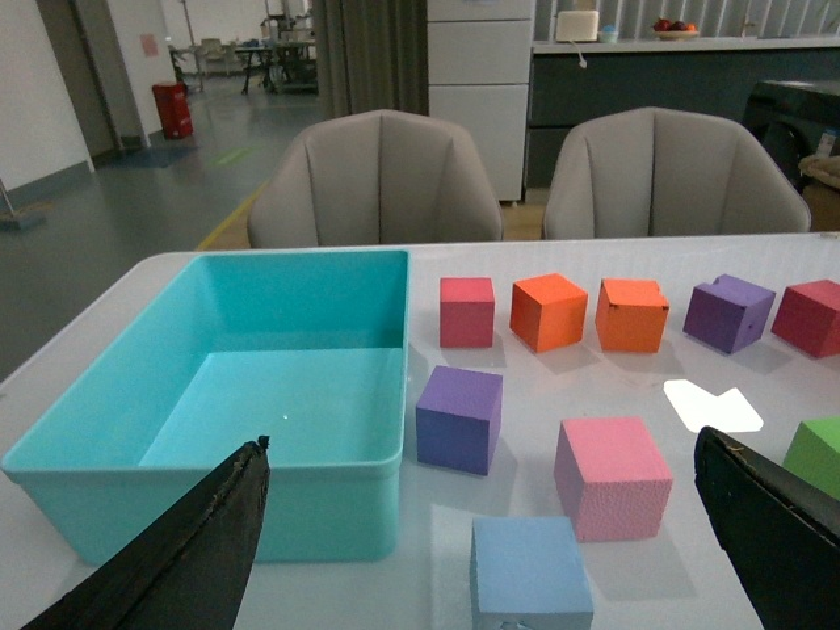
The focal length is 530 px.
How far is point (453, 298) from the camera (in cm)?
56.2
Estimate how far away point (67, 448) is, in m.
0.359
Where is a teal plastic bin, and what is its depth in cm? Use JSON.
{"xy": [281, 347], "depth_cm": 60.1}
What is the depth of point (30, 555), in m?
0.375
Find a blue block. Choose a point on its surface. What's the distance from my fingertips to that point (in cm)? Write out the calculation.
Where the fingertips would meet: pixel (465, 433), depth ≈ 10.2 cm
Blue block: pixel (529, 583), depth ≈ 27.9 cm
Ahead = object depth − fingertip depth = 27.9 − 10.2 = 17.7 cm
Right of the fingertips ≈ 5.0 cm
Down from the fingertips ≈ 11.8 cm
Total distance = √(ahead² + right² + down²) = √(17.7² + 5.0² + 11.8²) = 21.9 cm
